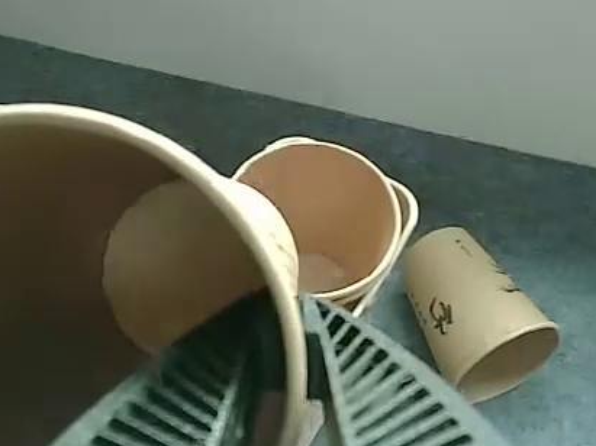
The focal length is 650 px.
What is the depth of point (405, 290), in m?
0.440
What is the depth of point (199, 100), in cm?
56.8
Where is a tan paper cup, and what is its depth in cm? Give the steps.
Location: (487, 335)
Edges: (430, 349), (507, 275)
Apparent span = sqrt((507 - 430)^2 + (349 - 275)^2) = 107 px
Actual span: about 6.3 cm
Depth = focal length * actual span / apparent span = 650 * 6.3 / 107 = 38.3 cm
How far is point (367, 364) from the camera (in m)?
0.105
